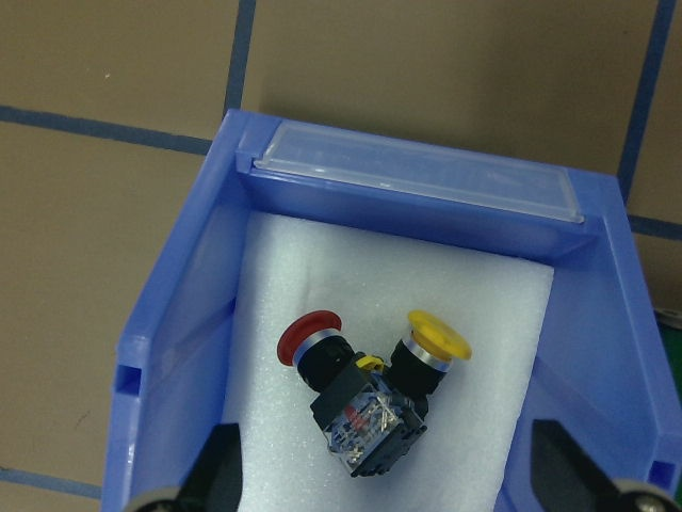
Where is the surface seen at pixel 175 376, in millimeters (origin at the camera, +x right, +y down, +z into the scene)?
(-70, 49, 206)

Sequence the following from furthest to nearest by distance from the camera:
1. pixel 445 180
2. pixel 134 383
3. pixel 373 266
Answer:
pixel 373 266 → pixel 445 180 → pixel 134 383

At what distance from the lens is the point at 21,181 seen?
30.6 centimetres

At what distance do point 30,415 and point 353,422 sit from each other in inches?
9.38

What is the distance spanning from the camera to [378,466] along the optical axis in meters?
0.225

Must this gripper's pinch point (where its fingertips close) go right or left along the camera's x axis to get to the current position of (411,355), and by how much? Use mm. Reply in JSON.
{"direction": "right", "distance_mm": 22}

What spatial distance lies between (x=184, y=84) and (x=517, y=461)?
11.46 inches

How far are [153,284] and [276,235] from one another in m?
0.099

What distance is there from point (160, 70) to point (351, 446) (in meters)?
0.237

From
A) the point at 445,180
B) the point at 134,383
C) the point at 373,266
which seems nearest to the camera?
the point at 134,383

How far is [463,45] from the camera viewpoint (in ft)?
0.943

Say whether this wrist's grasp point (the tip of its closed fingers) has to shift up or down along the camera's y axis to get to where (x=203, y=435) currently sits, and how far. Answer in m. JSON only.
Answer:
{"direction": "down", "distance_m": 0.038}

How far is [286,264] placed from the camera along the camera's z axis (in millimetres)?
278

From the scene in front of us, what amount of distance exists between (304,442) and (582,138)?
0.242m

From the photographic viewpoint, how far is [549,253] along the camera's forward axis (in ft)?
0.873

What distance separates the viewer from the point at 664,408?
176mm

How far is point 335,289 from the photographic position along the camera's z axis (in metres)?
0.279

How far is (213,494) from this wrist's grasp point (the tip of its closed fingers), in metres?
0.061

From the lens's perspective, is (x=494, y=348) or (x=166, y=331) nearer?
(x=166, y=331)

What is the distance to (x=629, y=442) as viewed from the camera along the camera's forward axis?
0.185 meters

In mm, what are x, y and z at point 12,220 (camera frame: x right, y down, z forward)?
(-208, -24, 309)

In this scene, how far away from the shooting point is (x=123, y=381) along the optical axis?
175 millimetres

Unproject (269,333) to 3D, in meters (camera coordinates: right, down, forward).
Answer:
(-0.043, 0.043, 0.282)

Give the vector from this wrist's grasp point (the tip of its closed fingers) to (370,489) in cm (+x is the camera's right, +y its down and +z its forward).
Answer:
(0.3, 7.8, 13.0)

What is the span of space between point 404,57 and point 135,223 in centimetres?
19.1

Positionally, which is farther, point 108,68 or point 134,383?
point 108,68
